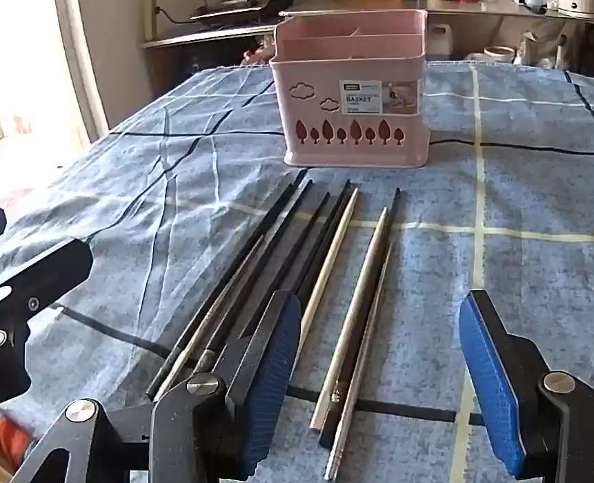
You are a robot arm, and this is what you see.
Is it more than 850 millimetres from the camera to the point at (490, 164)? No
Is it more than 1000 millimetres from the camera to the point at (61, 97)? Yes
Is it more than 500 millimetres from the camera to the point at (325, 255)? No
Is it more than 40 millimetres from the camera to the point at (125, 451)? Yes
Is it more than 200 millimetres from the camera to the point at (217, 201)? Yes
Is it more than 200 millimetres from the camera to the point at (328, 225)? Yes
